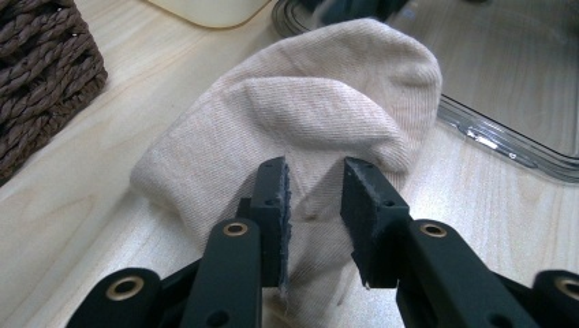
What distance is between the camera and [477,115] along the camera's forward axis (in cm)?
16.1

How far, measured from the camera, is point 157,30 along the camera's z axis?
16.3 cm

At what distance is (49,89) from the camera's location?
0.111m

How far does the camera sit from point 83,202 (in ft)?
0.369

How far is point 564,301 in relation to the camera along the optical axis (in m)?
0.051

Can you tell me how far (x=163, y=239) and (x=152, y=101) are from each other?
0.067 meters

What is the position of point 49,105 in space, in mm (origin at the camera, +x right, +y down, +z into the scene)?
(-92, -22, 113)

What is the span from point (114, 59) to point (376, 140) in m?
0.139

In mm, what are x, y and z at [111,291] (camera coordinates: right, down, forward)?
(-32, 23, 52)

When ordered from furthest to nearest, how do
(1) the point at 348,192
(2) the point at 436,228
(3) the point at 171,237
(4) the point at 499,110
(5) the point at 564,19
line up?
(5) the point at 564,19, (4) the point at 499,110, (3) the point at 171,237, (1) the point at 348,192, (2) the point at 436,228

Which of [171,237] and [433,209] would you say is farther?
[433,209]

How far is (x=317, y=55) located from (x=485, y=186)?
111 millimetres

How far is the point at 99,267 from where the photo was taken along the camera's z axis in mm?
103

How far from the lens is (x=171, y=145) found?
0.085 m

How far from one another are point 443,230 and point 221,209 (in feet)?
0.192

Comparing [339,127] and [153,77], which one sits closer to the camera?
[339,127]

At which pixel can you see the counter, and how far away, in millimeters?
(82, 205), 112 millimeters

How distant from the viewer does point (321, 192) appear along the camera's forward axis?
93mm
